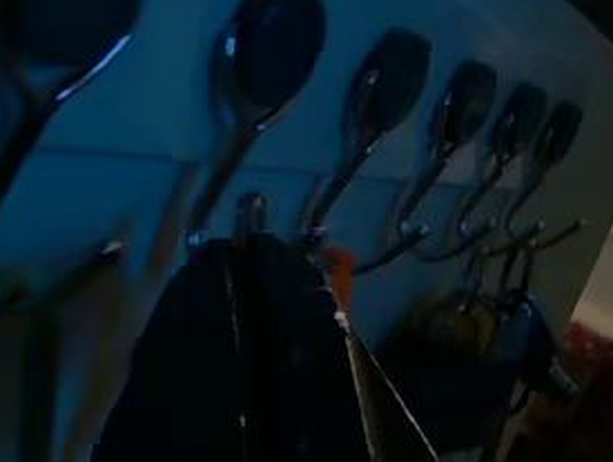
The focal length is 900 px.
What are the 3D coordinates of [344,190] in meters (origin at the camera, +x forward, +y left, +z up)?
(0.173, -0.007, 0.008)

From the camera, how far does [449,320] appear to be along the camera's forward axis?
239 millimetres

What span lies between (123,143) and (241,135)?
0.080 ft

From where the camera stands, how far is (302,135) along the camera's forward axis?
0.148m

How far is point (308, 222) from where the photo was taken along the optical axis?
167 millimetres

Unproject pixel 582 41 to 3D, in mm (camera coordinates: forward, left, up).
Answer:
(269, -80, 56)

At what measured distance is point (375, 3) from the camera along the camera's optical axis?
151 mm

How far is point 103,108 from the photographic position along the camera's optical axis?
103mm

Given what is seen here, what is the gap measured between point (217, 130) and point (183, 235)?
0.67 inches

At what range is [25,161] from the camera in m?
0.097

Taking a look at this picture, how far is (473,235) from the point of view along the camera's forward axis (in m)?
0.252

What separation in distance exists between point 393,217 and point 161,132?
9.5cm

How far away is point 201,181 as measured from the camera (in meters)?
0.129

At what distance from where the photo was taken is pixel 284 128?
0.142 m

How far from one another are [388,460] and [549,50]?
189 millimetres

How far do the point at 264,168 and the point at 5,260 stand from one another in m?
0.052

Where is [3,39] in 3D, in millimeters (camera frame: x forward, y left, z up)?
(85, 31, 19)
